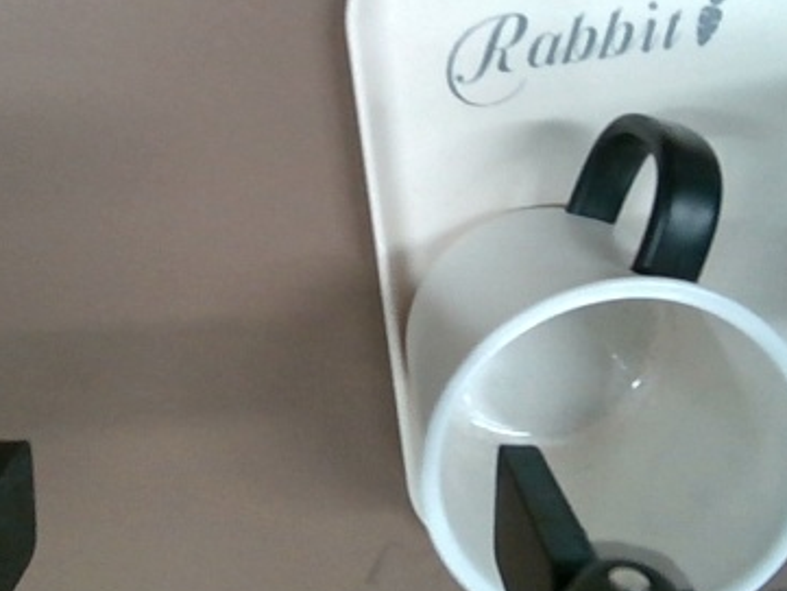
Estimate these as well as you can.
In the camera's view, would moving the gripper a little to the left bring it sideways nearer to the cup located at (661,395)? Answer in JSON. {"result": "no"}
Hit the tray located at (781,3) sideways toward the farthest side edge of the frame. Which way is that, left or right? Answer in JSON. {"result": "left"}
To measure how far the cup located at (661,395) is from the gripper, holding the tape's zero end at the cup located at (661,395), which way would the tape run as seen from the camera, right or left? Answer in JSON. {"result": "left"}
